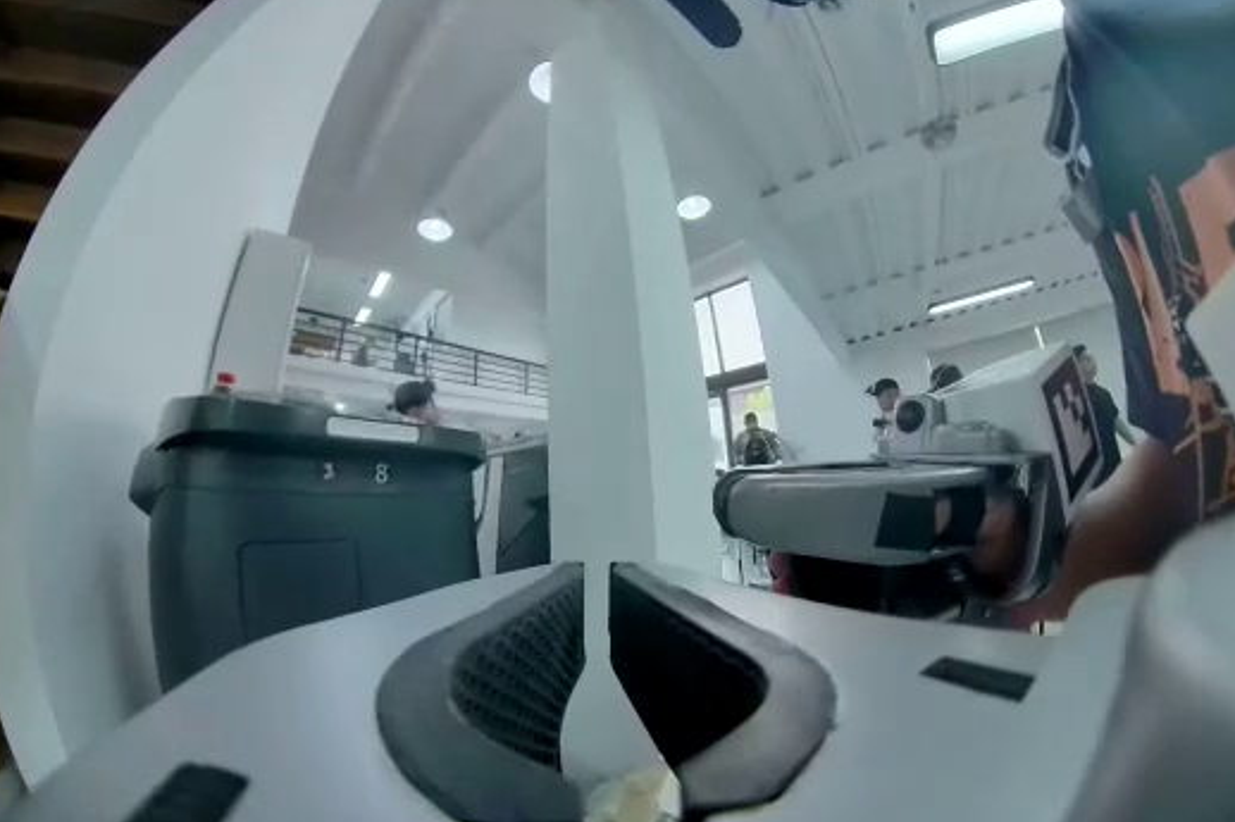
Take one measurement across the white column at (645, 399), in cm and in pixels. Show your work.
Physical span ~ 30.1 cm
Edges: (550, 405), (705, 396)
Span in pixels = sqrt((705 - 550)**2 + (405 - 396)**2) = 155 px
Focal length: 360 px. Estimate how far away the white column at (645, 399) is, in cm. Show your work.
Depth = focal length * physical span / span in pixels = 360 * 30.1 / 155 = 69.9 cm
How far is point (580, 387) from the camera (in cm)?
67.7
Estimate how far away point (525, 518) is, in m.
0.88
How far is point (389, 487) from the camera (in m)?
0.49
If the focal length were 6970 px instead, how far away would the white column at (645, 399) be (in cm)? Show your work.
Depth = focal length * physical span / span in pixels = 6970 * 30.1 / 155 = 1353.5 cm
